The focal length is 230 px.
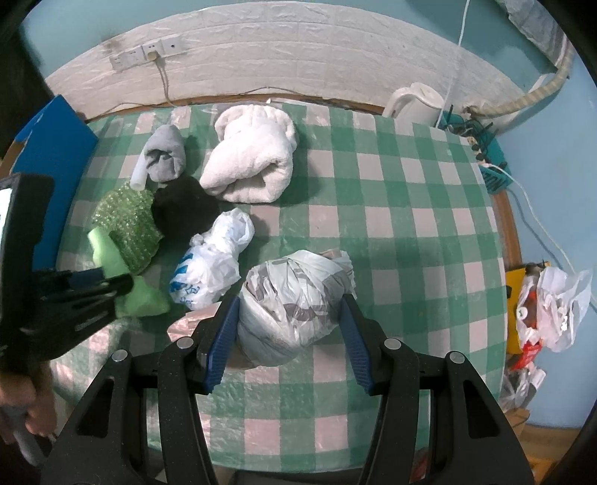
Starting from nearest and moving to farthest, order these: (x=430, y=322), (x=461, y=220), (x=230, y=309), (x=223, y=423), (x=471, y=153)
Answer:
(x=230, y=309), (x=223, y=423), (x=430, y=322), (x=461, y=220), (x=471, y=153)

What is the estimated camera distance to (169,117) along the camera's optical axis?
0.796ft

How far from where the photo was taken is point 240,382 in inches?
6.69

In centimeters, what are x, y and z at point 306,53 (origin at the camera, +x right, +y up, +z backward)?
(5.9, 59.7, -55.0)

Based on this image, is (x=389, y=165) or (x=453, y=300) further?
(x=389, y=165)

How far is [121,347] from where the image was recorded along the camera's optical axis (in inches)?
6.65

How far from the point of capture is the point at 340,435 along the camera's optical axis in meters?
0.148

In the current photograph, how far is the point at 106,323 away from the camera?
10.7 centimetres

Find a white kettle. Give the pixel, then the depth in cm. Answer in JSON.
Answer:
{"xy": [418, 100], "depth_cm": 48.1}

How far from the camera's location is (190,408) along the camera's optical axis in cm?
4.6

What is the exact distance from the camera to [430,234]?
0.223m

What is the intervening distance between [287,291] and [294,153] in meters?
0.183

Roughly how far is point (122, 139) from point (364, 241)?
1.109ft

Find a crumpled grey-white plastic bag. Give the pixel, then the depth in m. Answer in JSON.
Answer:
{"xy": [294, 302], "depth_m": 0.109}

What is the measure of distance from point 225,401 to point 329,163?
262 mm

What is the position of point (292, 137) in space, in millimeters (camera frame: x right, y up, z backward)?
(4, 103, -211)

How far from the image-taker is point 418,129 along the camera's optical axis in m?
0.252

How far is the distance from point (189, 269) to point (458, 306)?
0.267 metres

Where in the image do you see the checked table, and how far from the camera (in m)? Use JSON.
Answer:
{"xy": [411, 224], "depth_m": 0.228}

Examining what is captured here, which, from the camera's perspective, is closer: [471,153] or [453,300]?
[453,300]

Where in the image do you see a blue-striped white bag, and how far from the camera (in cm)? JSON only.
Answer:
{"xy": [212, 262], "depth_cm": 16.8}
